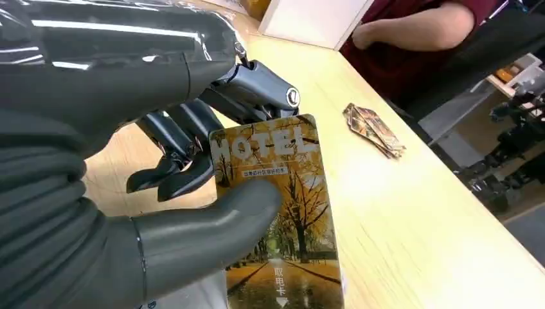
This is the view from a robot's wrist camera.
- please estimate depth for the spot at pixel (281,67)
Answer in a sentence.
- The spot at pixel (281,67) sits 40.1 centimetres from the camera.
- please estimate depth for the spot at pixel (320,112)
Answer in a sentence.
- The spot at pixel (320,112) sits 36.9 centimetres from the camera.
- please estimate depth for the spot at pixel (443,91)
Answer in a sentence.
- The spot at pixel (443,91) sits 72.5 centimetres from the camera.
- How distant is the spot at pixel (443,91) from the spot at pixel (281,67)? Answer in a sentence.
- A straight line from the spot at pixel (281,67) to the spot at pixel (443,91) would be 54.4 centimetres long.
